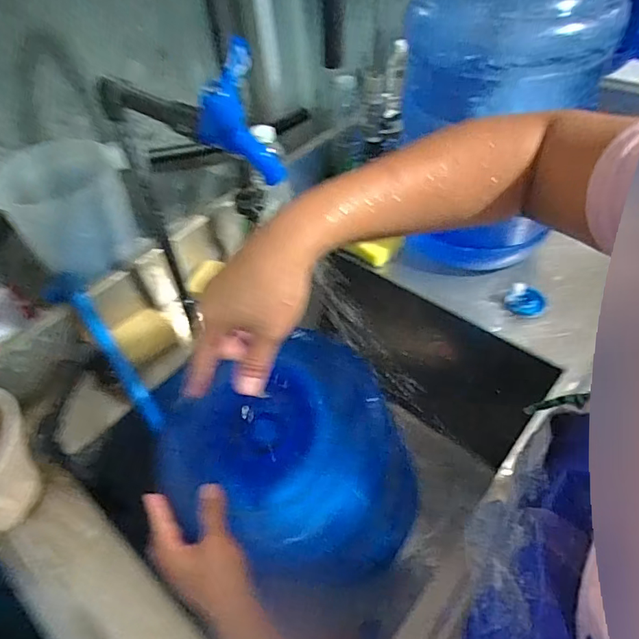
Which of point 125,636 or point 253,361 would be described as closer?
point 253,361

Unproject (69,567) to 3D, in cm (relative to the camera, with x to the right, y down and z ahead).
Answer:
(-27.5, 27.3, 52.9)

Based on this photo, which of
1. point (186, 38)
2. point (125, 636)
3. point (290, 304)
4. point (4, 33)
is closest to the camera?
point (290, 304)

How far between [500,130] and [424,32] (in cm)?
30.2

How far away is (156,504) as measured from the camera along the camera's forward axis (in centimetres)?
47.6

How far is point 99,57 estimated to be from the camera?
2.217ft

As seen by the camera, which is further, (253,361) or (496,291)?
(496,291)

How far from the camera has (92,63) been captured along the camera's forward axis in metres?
0.672

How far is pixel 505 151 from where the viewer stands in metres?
0.352

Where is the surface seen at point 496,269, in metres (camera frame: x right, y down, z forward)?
(0.281, -0.080, 0.765)

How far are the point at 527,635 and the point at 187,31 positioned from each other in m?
0.830

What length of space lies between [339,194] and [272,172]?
0.349ft

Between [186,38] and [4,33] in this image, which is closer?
[4,33]

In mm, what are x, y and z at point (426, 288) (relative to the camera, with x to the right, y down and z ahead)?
(169, -48, 759)

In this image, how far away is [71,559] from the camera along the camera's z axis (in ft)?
1.801

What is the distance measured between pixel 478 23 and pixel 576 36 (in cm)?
10.5

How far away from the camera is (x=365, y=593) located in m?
0.733

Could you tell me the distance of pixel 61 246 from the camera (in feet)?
2.109

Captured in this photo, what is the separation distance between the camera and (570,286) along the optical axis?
2.459ft

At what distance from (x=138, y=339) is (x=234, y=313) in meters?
0.464

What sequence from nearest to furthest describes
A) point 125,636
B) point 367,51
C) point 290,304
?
point 290,304
point 125,636
point 367,51

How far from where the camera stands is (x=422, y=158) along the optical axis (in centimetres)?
34.7

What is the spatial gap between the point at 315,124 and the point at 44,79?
0.467 meters
